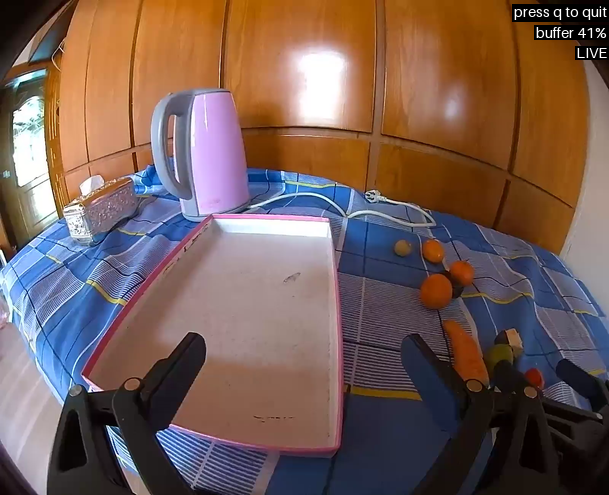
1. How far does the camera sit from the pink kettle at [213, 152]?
around 33.8 cm
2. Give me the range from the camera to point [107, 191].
around 35.2 cm
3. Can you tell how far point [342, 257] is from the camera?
around 31.4 cm
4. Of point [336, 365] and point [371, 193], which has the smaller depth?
point [336, 365]
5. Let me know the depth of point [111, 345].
around 14.0 cm
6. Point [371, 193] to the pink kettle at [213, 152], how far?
around 36.0 cm
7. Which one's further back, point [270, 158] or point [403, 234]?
point [270, 158]
